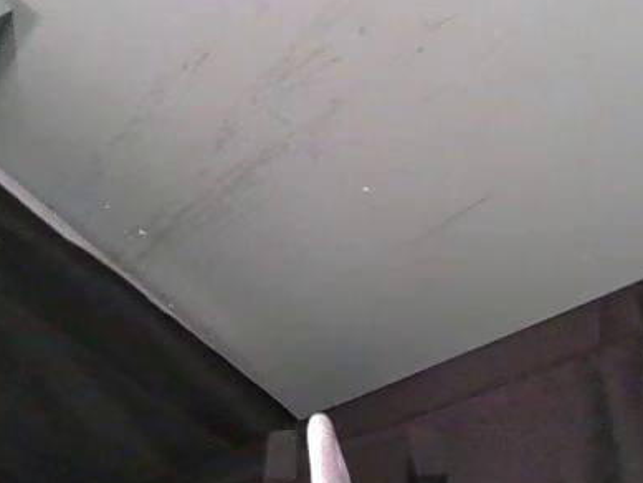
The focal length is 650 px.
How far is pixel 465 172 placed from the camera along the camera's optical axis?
0.723 metres

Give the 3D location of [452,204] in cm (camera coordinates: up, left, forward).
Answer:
(4.4, -15.0, 75.3)

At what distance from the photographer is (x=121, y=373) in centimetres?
99.7

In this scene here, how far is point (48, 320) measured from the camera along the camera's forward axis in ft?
3.131

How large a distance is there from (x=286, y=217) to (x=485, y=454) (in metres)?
0.504

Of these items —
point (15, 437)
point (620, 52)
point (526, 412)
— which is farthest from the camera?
point (15, 437)

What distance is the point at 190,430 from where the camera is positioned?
1.031 metres

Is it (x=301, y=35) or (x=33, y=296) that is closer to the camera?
(x=301, y=35)

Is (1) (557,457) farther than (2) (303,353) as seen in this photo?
No

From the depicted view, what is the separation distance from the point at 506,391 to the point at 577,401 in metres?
0.053

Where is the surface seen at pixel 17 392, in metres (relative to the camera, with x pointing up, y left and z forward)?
(-0.216, 0.435, 0.928)

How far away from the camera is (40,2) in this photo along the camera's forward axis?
2.418ft

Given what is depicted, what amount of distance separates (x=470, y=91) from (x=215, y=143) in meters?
0.313

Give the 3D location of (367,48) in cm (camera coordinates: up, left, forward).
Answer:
(19.9, -4.8, 66.2)

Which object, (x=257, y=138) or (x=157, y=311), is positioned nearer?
(x=257, y=138)

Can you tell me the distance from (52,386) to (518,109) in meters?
0.746

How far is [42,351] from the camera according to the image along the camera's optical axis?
949 mm

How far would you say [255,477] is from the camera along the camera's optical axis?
0.561m

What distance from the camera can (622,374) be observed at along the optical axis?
34.0 cm

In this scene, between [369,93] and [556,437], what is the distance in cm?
44.2

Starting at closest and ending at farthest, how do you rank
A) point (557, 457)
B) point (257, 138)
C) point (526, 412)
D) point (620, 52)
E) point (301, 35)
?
point (557, 457) < point (526, 412) < point (620, 52) < point (301, 35) < point (257, 138)

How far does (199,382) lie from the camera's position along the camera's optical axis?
3.322 ft

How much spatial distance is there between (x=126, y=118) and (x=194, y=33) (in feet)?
0.539
